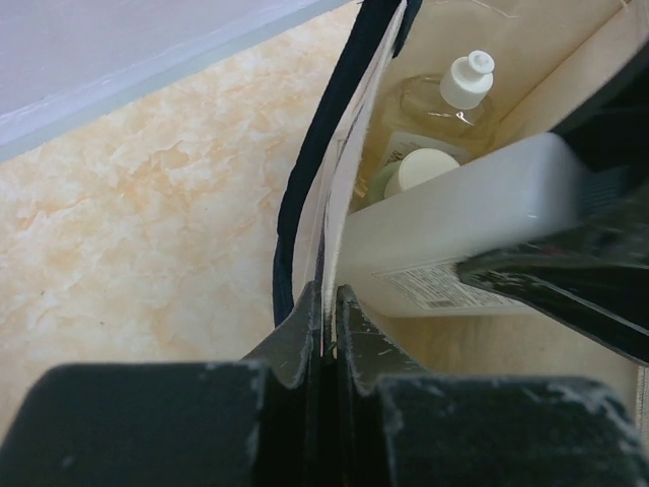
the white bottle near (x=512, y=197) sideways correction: 6.4 cm to the right
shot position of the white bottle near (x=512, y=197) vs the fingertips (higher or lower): higher
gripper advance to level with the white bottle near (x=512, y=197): 2.3 cm
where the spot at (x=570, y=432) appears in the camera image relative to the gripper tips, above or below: below
